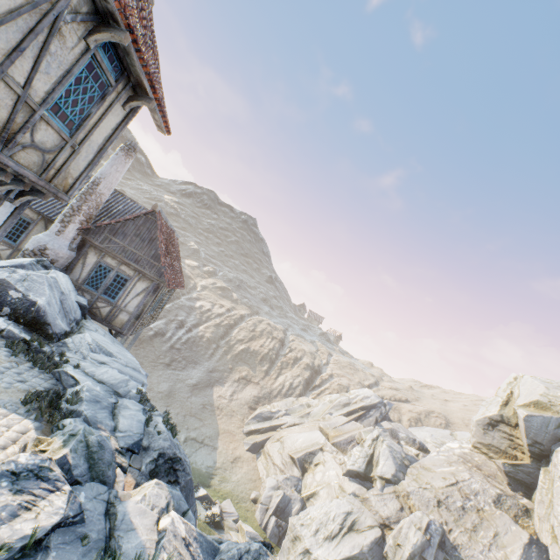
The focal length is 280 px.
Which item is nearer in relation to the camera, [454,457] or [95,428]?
[95,428]

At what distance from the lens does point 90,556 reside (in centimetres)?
360

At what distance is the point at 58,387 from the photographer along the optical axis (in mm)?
6953

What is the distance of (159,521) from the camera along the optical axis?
467cm

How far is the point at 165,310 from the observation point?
4222 cm

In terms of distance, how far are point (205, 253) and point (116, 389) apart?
7210cm

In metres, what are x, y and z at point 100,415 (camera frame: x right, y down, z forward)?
(-4.08, 3.07, 6.36)

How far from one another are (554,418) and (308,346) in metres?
41.7

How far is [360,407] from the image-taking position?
107 ft

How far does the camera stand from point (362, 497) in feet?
71.8

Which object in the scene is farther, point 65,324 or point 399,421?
point 399,421

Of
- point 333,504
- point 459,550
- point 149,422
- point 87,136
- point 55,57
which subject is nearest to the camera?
point 55,57

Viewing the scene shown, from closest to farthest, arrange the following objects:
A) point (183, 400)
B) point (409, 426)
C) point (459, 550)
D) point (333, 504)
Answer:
point (459, 550)
point (333, 504)
point (183, 400)
point (409, 426)

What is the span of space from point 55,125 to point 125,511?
6.65 metres

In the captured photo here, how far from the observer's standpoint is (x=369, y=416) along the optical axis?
31.2 metres

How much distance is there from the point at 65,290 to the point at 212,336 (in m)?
34.2

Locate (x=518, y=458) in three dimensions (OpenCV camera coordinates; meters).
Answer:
(18.97, 14.24, 22.28)

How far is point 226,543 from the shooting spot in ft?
17.1

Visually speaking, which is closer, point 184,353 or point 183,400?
point 183,400

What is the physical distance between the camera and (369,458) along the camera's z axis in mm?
24688

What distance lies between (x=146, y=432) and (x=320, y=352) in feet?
185

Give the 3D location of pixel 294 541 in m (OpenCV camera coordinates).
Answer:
(0.97, 17.62, 18.89)

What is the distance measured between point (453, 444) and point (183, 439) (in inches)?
1000
